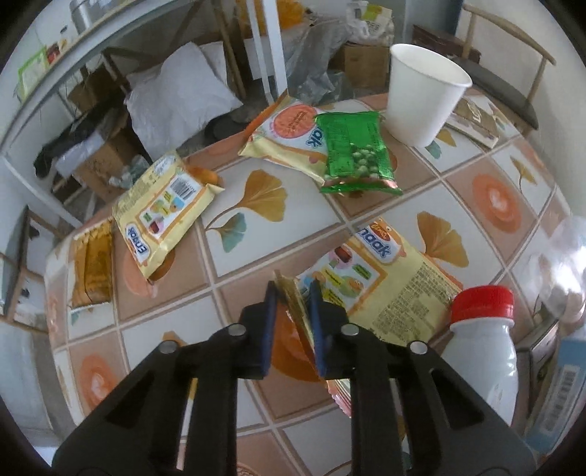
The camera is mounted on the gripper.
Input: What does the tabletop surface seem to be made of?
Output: It seems to be made of ceramic tiles.
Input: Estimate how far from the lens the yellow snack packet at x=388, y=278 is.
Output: 0.12 m from the camera.
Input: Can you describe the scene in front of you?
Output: I'm looking down at a tiled table decorated with leaf patterns, with several small packets spread across it. A white cup stands near the far edge, and containers, one with a red cap, are on the right. Behind the table are chairs, bags and boxes in a cluttered room.
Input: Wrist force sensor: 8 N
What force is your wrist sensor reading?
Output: My wrist force sensor reads 8 N.
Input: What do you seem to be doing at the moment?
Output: I seem to be reaching for or picking up one of the packets on the table with my gripper.
